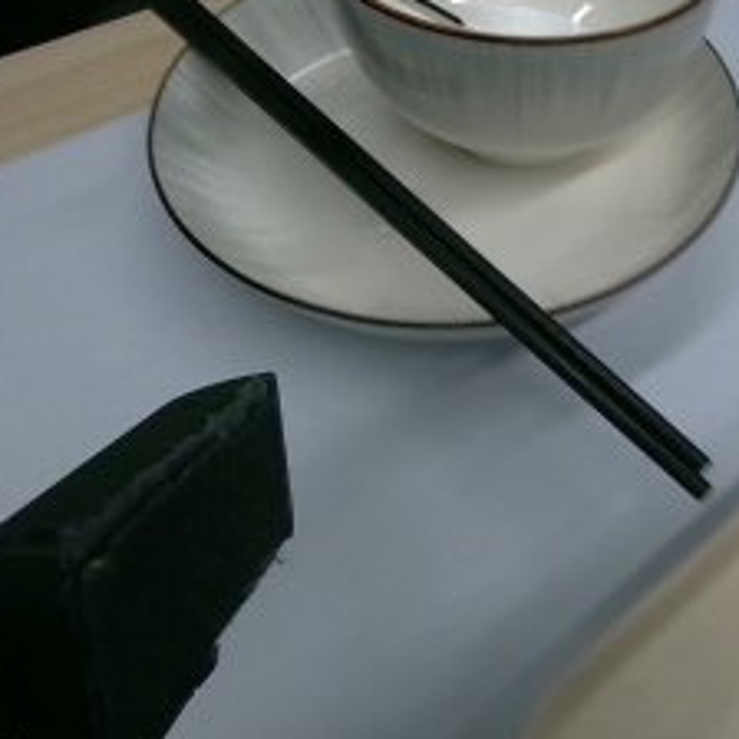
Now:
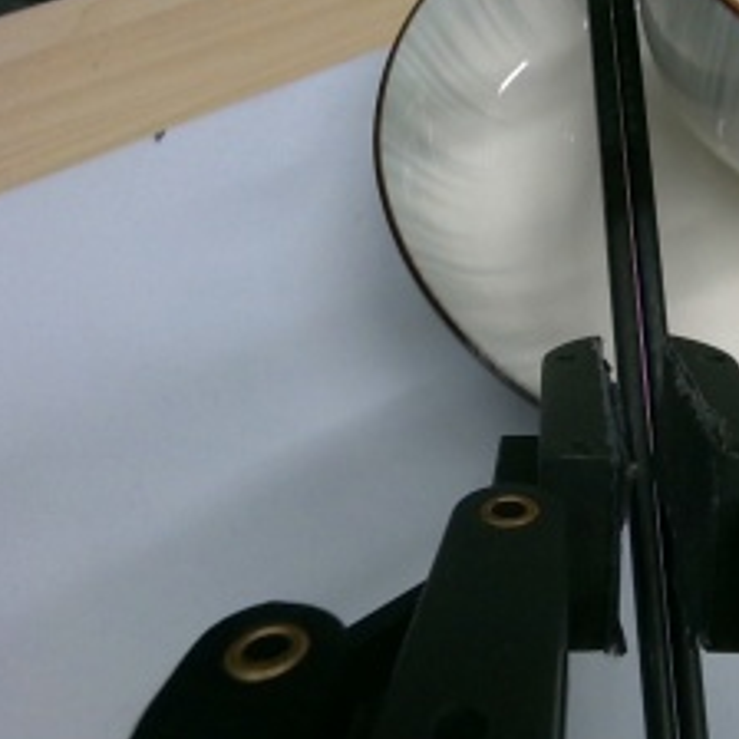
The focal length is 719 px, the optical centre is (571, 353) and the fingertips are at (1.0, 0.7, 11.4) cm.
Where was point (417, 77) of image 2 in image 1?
[190, 100]
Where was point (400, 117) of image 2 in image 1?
[172, 125]
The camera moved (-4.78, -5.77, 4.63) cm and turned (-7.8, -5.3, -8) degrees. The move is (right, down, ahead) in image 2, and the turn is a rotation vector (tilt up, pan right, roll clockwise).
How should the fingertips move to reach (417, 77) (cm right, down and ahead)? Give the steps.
Match in image 1: (190, 100)
Lens distortion: small
Corrected for the turn = (190, 100) rotated by (7.8, 5.3, 8) degrees = (296, -51)
Disparity in y = -51 - 77 = -128 px
Pixels from centre = -51 - 353 = -404 px
Depth = (focal length × move down - pixels from centre × move ahead) / disparity = (719 × (-5.77) - (-404) × 4.63) / (-128) = (-4148.63 - (-1870.52)) / (-128) = -2278.11 / (-128) = 17.8 cm
Right of the camera = (x - centre x) × depth / focal length = (417 - 571) × 17.8 / 719 = -3.8 cm
Down from the camera = (y - centre y) × depth / focal length = (77 - 353) × 17.8 / 719 = -6.8 cm
Offset = (right, down, depth) - fingertips = (-3.8, -6.8, 17.8) - (1.0, 0.7, 11.4) = (-4.8, -7.5, 6.4) cm
Would the fingertips close on that exact spot? no
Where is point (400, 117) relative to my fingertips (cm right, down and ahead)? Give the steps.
Match in image 1: (172, 125)
Lens distortion: small
Corrected for the turn = (172, 125) rotated by (7.8, 5.3, 8) degrees = (277, -26)
Disparity in y = -26 - 117 = -143 px
Pixels from centre = -26 - 353 = -379 px
Depth = (focal length × move down - pixels from centre × move ahead) / disparity = (719 × (-5.77) - (-379) × 4.63) / (-143) = (-4148.63 - (-1754.77)) / (-143) = -2393.86 / (-143) = 16.7 cm
Right of the camera = (x - centre x) × depth / focal length = (400 - 571) × 16.7 / 719 = -4.0 cm
Down from the camera = (y - centre y) × depth / focal length = (117 - 353) × 16.7 / 719 = -5.5 cm
Offset = (right, down, depth) - fingertips = (-4.0, -5.5, 16.7) - (1.0, 0.7, 11.4) = (-5.0, -6.2, 5.3) cm
Would the fingertips close on that exact spot? no
